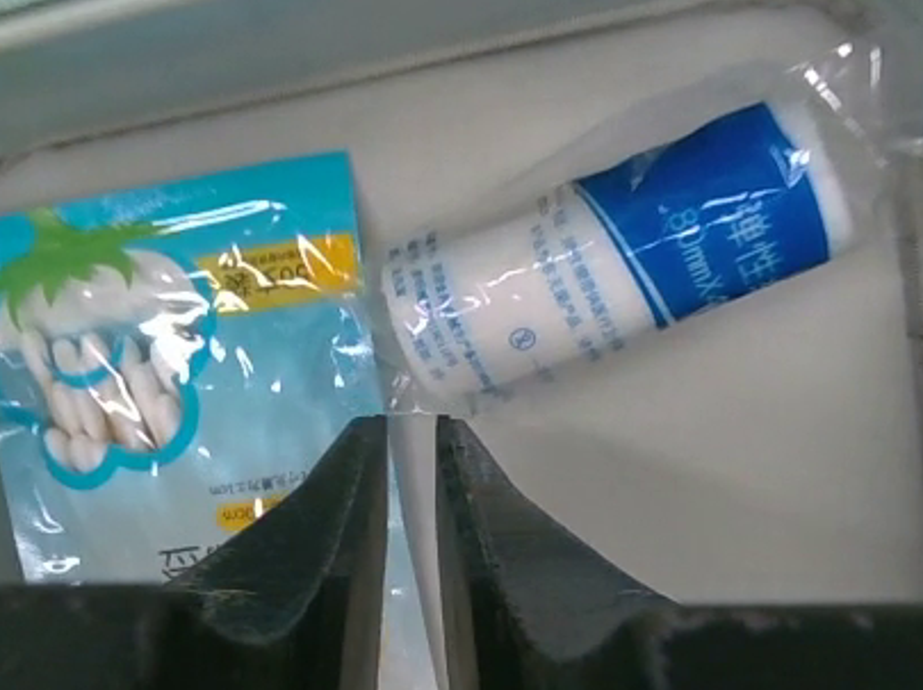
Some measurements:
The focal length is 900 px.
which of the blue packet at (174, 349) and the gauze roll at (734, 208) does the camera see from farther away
Given the blue packet at (174, 349) and the gauze roll at (734, 208), the farther one from the lens is the blue packet.

